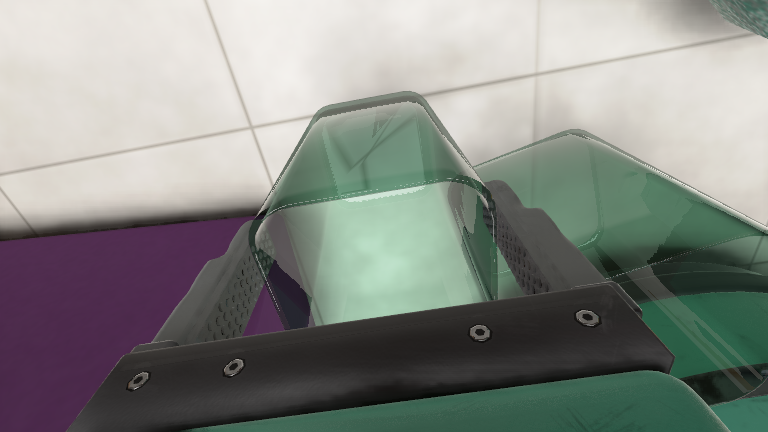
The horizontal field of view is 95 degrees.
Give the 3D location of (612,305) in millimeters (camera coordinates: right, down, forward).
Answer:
(45, 18, 70)

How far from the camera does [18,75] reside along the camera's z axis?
0.32m

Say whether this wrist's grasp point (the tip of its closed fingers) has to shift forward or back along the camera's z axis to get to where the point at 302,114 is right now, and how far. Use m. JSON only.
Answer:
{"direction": "forward", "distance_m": 0.178}

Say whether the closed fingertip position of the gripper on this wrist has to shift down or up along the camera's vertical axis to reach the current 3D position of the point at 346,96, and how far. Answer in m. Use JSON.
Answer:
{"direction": "up", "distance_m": 0.115}

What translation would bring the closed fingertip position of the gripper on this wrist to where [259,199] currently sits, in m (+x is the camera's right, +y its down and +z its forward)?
(-0.132, -0.020, 0.222)

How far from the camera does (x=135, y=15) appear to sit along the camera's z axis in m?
0.30

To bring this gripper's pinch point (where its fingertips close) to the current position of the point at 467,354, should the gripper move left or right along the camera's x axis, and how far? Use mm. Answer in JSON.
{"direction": "right", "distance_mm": 20}

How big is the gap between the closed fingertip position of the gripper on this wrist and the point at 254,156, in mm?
244

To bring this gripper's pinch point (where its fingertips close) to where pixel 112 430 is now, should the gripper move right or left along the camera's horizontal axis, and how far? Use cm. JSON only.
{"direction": "left", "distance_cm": 4.5}

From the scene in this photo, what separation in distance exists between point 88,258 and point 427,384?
37.9 centimetres

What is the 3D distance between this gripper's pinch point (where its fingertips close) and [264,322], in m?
0.16

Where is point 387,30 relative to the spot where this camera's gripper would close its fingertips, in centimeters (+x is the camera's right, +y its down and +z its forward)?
(0.7, -16.4, 14.5)

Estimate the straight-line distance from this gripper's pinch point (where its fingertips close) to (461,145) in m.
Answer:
0.23

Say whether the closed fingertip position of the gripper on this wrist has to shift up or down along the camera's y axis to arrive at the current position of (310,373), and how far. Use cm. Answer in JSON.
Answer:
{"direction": "down", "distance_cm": 2.9}

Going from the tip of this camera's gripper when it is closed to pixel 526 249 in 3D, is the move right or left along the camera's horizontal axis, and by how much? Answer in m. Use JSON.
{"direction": "right", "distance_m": 0.049}

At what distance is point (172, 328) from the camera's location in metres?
0.10

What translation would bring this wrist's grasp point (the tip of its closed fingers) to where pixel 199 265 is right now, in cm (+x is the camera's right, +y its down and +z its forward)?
(-15.4, 4.1, 13.9)

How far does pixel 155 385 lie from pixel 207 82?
32.2 cm

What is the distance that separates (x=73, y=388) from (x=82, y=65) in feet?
0.89

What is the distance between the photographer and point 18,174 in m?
0.36
